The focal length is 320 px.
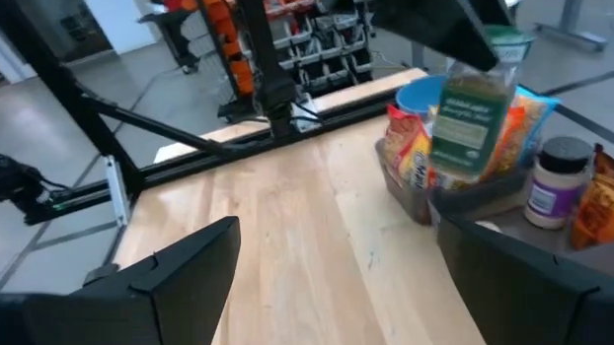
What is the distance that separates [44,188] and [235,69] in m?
2.048

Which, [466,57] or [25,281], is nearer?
[466,57]

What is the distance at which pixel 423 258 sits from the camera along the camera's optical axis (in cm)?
41.8

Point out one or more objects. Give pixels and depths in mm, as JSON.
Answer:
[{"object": "green label", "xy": [472, 98], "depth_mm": 215}, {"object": "white bottle", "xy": [553, 181], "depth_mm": 359}]

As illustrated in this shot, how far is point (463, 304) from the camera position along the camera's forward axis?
36.0 cm

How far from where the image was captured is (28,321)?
0.036m

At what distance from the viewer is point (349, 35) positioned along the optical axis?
222.6 centimetres

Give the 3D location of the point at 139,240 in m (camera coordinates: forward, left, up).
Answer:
(0.608, 0.321, -0.130)

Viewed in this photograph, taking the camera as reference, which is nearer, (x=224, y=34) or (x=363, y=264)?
(x=363, y=264)

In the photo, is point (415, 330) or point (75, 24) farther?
point (75, 24)

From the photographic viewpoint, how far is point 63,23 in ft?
14.993

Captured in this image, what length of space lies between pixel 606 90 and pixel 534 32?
3.616 feet

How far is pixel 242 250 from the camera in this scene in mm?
517

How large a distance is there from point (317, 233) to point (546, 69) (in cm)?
251.9

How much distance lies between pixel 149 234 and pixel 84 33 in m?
5.531

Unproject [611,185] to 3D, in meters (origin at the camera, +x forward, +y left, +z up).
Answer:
(0.330, -0.319, -0.014)

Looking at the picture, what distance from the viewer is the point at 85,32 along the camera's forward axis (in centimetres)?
469.3

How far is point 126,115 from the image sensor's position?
632mm
